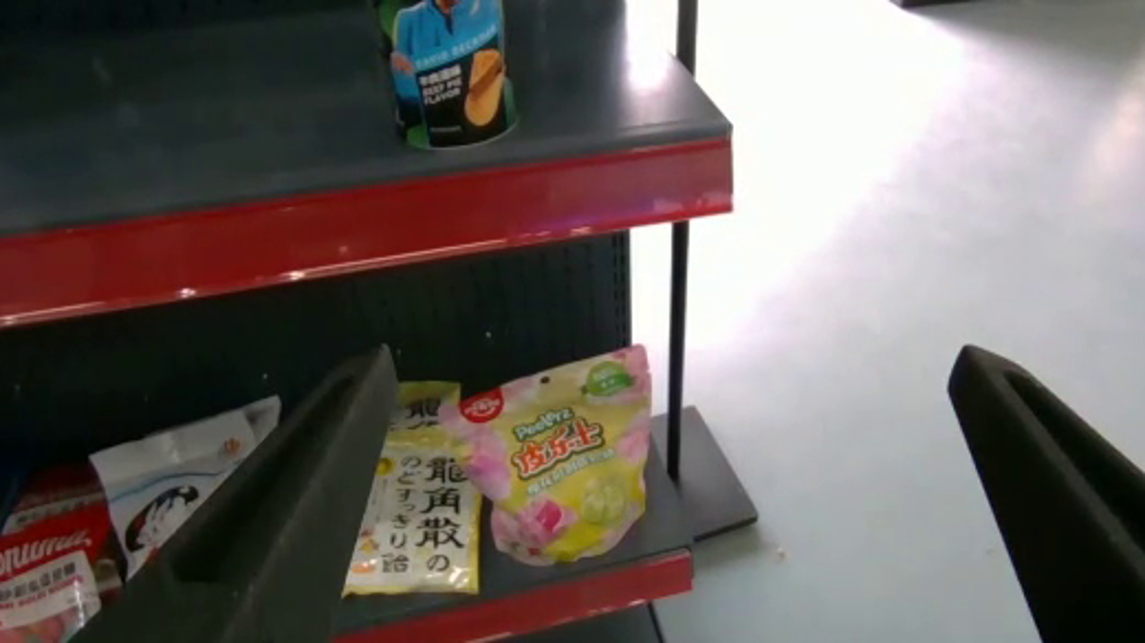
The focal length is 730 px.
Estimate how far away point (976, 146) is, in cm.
260.0
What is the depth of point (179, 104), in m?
0.44
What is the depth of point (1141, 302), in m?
1.99
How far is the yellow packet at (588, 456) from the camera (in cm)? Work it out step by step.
Actual size ≈ 15.5 cm
Edges: (483, 492), (648, 437)
Size in pixels = √((648 - 483)² + (492 - 437)²) = 174 px
Depth = focal length × actual size / size in pixels = 730 × 15.5 / 174 = 65.0 cm
